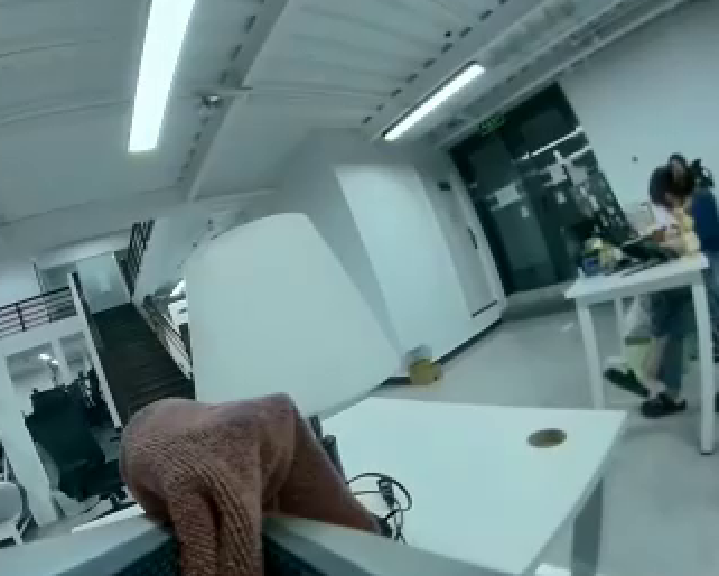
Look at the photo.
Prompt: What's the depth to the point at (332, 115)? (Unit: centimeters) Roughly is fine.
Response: 353

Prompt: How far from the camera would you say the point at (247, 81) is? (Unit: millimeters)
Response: 2196

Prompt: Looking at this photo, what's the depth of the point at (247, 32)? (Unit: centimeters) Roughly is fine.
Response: 197

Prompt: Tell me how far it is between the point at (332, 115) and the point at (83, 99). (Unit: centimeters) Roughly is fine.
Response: 243

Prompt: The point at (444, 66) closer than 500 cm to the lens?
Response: yes

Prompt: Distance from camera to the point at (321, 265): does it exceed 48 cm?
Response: no

